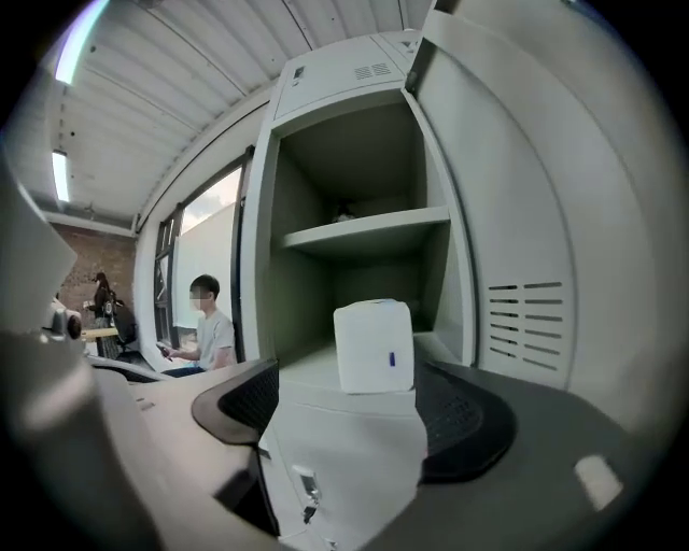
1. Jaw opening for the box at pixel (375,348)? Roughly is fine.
About 0.08 m.
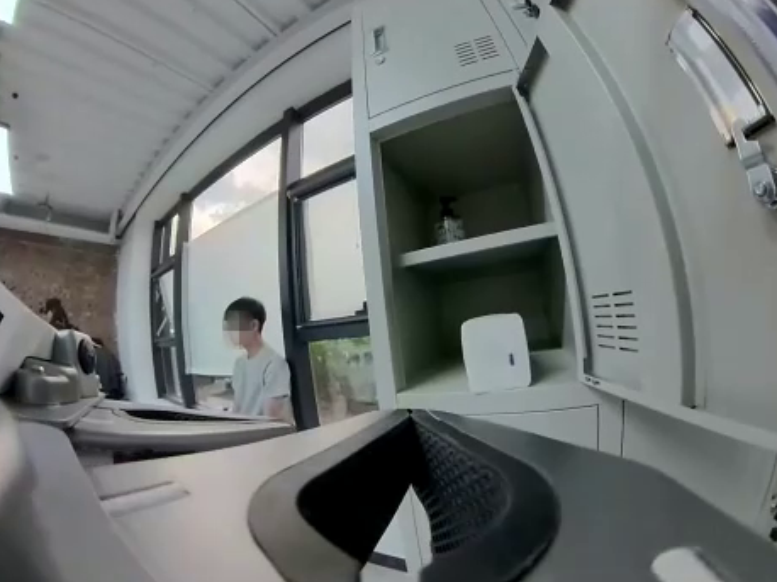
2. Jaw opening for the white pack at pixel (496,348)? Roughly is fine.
About 0.08 m.
